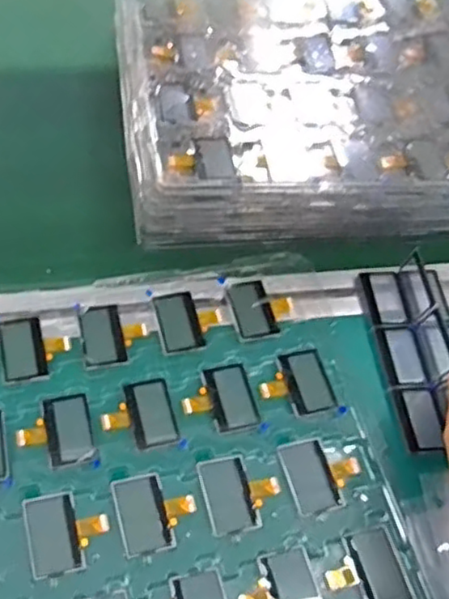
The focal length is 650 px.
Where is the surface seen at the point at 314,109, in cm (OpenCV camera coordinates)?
(7.0, -15.3, 54.1)

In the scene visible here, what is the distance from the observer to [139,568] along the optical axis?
0.376 meters

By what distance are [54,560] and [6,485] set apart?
54mm

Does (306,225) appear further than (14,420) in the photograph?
Yes

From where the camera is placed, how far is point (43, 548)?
1.213ft

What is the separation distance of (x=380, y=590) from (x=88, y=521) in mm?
179

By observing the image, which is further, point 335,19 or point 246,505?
point 335,19

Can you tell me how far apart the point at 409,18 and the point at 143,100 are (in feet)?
0.886

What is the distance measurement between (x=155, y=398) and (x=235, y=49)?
12.29 inches

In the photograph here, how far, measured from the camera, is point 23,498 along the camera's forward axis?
382 mm

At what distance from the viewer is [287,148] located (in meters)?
0.509

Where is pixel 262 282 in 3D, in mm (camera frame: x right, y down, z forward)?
(27, -13, 493)

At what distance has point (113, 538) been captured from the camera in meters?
0.382

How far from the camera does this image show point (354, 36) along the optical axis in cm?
59.4

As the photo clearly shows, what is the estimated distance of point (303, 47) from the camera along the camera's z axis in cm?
57.9

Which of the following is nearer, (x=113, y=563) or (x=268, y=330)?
(x=113, y=563)

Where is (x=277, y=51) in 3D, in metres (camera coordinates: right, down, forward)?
(0.043, -0.212, 0.571)

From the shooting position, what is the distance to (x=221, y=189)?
1.538 ft

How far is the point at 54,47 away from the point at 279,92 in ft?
0.789

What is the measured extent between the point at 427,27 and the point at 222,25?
18.6 cm

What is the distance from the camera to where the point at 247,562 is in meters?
0.390

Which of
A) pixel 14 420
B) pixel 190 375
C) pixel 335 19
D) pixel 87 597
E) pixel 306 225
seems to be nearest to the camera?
pixel 87 597

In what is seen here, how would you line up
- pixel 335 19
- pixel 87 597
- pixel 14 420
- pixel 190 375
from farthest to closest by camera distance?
pixel 335 19, pixel 190 375, pixel 14 420, pixel 87 597
